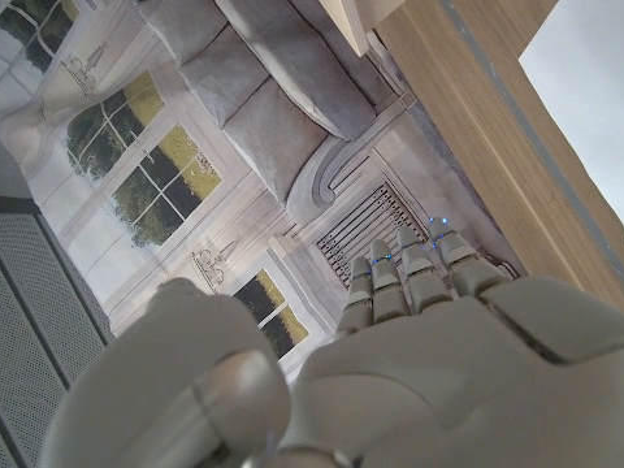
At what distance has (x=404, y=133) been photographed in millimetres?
560

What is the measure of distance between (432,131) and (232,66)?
434 millimetres

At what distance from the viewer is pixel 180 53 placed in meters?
0.722

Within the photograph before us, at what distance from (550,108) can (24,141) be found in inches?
43.19

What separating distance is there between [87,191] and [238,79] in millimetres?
434

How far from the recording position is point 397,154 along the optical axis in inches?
22.27

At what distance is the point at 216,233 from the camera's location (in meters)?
0.675

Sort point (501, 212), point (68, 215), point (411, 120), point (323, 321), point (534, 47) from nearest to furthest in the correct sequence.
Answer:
point (534, 47) < point (501, 212) < point (411, 120) < point (323, 321) < point (68, 215)

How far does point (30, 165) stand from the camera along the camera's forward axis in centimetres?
82.7

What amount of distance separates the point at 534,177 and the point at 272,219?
18.64 inches

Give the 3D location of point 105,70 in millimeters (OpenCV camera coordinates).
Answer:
(-497, -366, 787)

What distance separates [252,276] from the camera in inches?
25.52

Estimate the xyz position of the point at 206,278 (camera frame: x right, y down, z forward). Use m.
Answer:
(-0.234, 0.095, 0.683)

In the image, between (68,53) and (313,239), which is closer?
(313,239)

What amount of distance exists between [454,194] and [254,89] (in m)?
0.453

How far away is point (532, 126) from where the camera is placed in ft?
0.864

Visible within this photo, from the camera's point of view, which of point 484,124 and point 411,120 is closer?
point 484,124

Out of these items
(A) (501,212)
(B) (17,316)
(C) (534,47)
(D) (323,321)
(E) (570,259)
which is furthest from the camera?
(B) (17,316)

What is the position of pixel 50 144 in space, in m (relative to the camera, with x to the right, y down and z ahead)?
(-0.625, -0.196, 0.788)

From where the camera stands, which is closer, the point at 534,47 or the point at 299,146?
the point at 534,47

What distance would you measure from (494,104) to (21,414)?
162.7 cm

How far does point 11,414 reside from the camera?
1.109m

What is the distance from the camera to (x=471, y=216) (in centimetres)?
53.3
